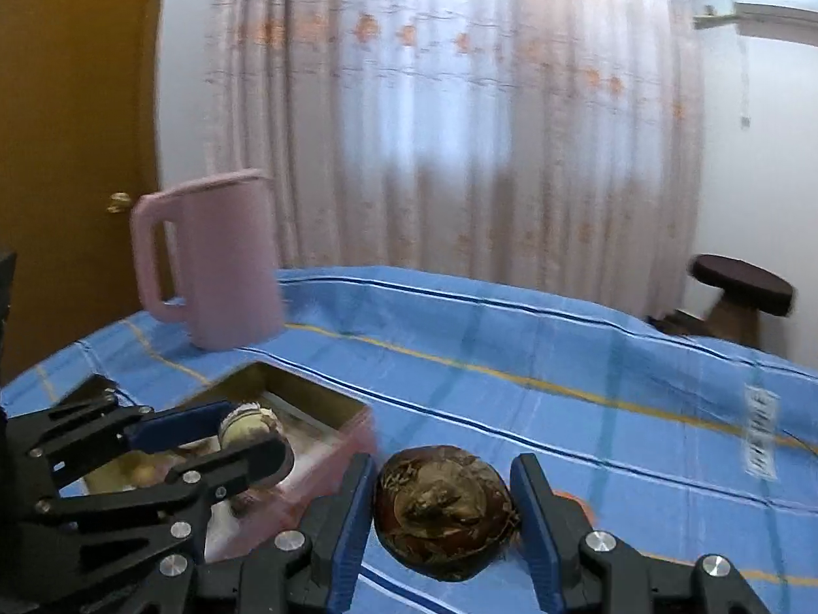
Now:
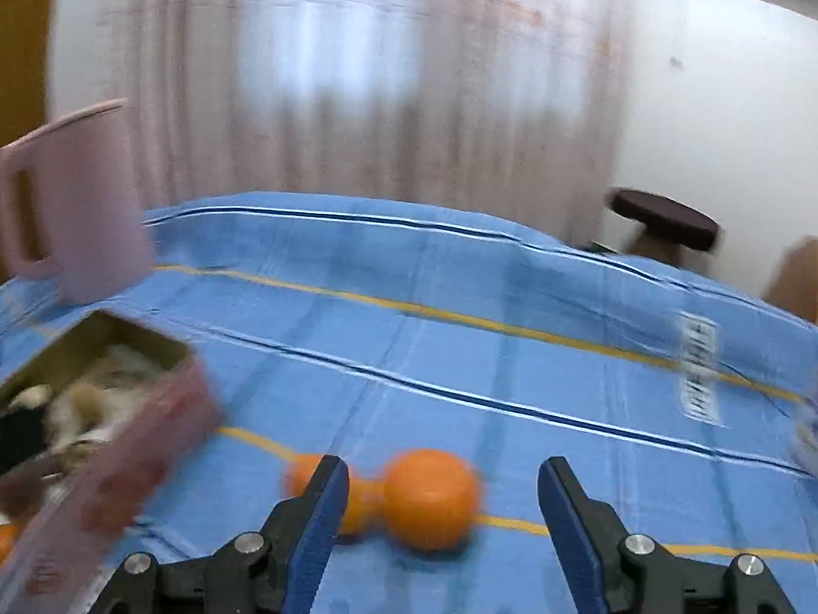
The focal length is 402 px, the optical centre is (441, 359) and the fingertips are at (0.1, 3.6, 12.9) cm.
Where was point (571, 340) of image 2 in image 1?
[658, 411]
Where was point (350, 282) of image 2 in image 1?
[478, 357]
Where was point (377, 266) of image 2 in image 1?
[501, 344]
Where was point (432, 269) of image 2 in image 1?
[548, 349]
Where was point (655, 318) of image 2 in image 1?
[726, 392]
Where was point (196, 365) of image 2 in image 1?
[367, 420]
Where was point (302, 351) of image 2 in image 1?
[444, 413]
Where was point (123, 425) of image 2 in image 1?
[310, 467]
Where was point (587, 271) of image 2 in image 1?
[672, 353]
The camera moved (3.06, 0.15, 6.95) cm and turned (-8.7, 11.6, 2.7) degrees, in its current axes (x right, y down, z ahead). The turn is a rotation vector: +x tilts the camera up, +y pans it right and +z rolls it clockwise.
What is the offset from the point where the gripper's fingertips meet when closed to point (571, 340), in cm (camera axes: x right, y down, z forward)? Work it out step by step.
In image 1: (658, 411)
Lens distortion: too large to triangulate
Estimated depth ≈ 29.0 cm
Right of the camera ≈ 9.8 cm
Down from the camera ≈ -1.5 cm
From the fingertips = (right, down, depth) − fingertips = (9.8, -1.5, 29.0) − (0.1, 3.6, 12.9) = (9.7, -5.1, 16.1) cm
Would the fingertips close on that exact spot? no
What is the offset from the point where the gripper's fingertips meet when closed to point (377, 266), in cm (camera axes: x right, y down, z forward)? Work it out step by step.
In image 1: (501, 344)
Lens distortion: too large to triangulate
Estimated depth ≈ 33.2 cm
Right of the camera ≈ -5.4 cm
Down from the camera ≈ -7.9 cm
From the fingertips = (right, down, depth) − fingertips = (-5.4, -7.9, 33.2) − (0.1, 3.6, 12.9) = (-5.5, -11.5, 20.3) cm
Would the fingertips close on that exact spot? no
